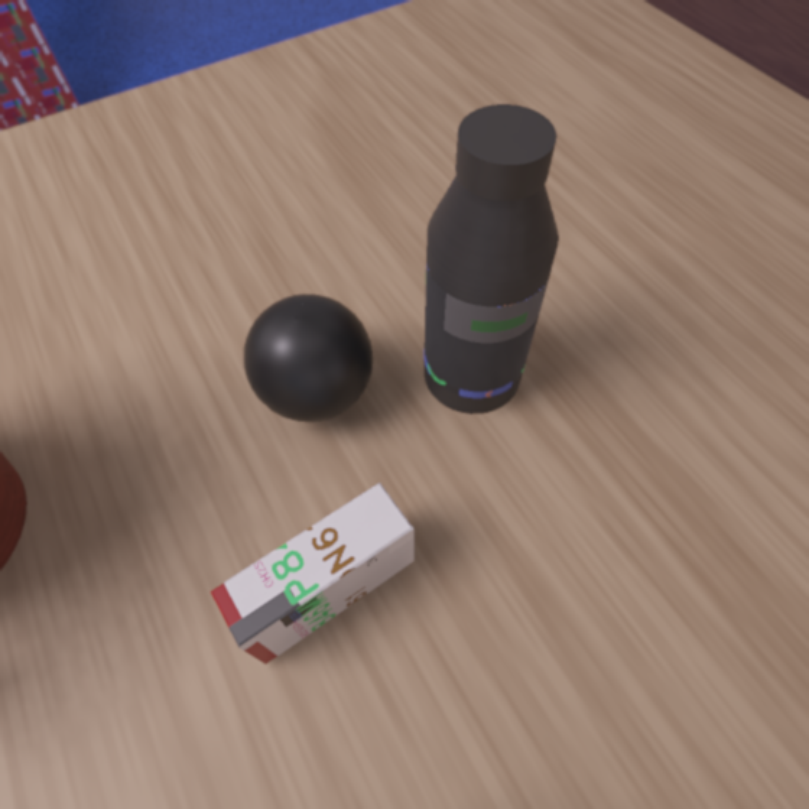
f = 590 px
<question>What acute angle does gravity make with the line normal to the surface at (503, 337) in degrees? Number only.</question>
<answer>90</answer>
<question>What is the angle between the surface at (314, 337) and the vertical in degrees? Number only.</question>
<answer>68</answer>
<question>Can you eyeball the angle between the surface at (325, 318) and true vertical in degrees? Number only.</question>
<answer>67</answer>
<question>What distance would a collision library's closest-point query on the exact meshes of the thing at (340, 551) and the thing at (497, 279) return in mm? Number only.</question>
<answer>63</answer>
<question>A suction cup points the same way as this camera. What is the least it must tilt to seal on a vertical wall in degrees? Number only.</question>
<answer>59</answer>
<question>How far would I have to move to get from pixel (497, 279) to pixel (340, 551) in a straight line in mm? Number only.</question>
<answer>108</answer>
